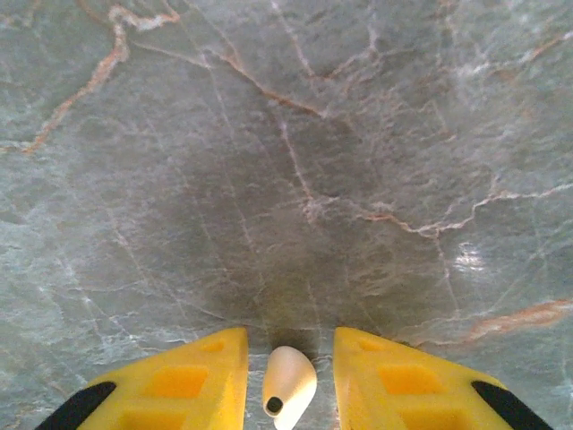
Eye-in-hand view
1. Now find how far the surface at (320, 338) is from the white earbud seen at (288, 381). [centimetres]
around 1.3cm
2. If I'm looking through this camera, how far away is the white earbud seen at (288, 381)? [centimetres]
around 8.7cm
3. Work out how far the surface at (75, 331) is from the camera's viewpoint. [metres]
around 0.108m
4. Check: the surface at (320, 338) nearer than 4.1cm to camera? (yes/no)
no
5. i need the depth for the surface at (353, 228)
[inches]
around 3.1in
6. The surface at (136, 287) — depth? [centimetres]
around 9.6cm
